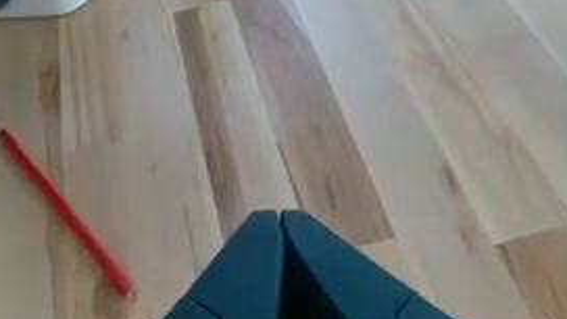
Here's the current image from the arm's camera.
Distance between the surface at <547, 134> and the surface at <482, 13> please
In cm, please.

10.7cm.

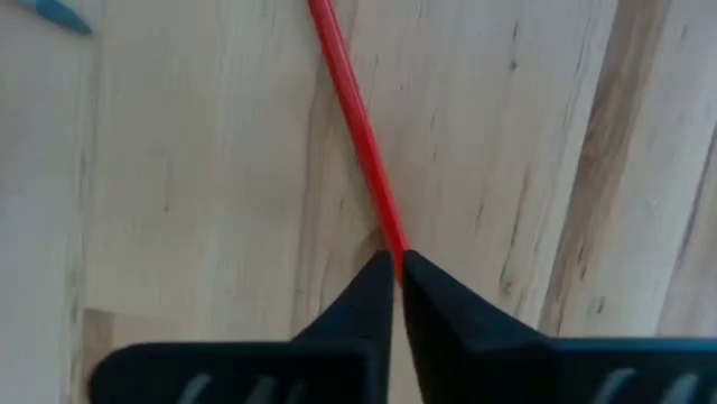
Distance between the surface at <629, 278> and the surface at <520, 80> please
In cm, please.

8.4cm.

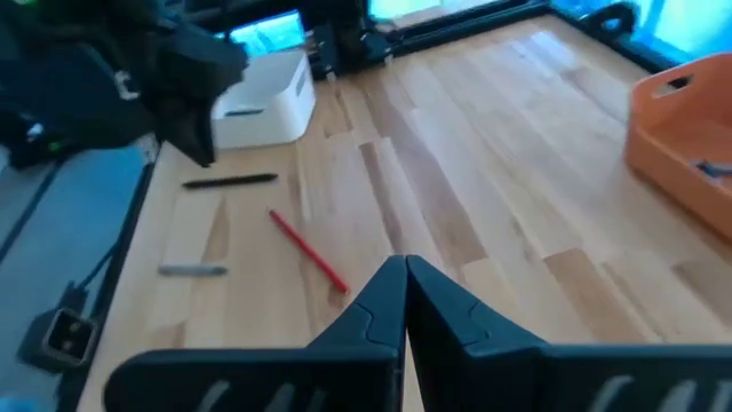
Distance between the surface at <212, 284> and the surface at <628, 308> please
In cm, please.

39.3cm.

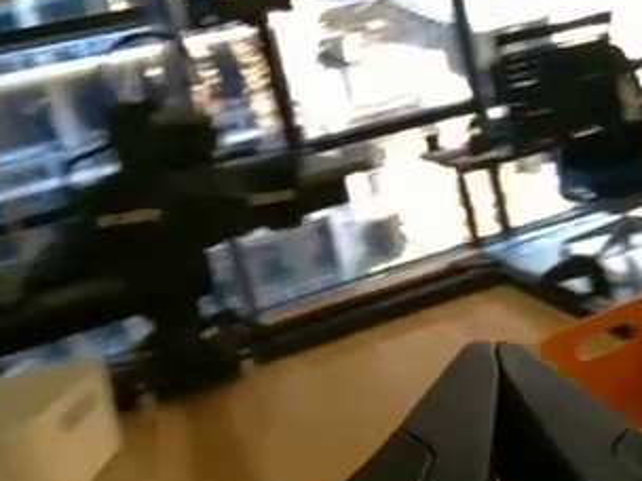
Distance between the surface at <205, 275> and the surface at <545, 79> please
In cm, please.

197.1cm.

